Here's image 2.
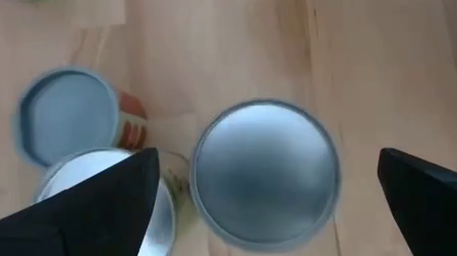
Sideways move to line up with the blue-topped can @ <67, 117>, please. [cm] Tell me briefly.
Should be 12.0 cm to the left.

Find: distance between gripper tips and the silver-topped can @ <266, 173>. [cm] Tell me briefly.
approx 4.1 cm

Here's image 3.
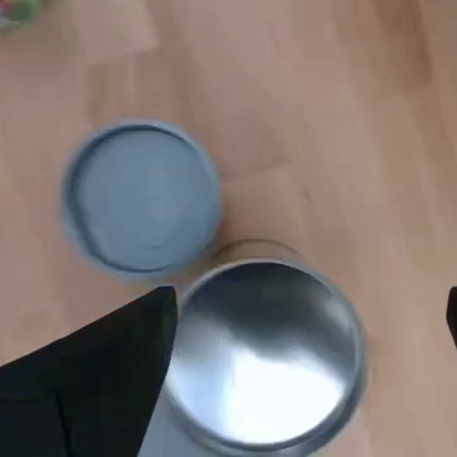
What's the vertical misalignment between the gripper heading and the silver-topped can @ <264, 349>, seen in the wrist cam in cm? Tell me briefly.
Approximately 2.7 cm down.

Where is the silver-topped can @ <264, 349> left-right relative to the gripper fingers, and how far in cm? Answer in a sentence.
It's 1.6 cm to the left.

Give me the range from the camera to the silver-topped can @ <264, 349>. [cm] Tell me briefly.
Maybe 13.3 cm.

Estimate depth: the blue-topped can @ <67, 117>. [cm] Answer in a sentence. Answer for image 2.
I'd say 20.4 cm.

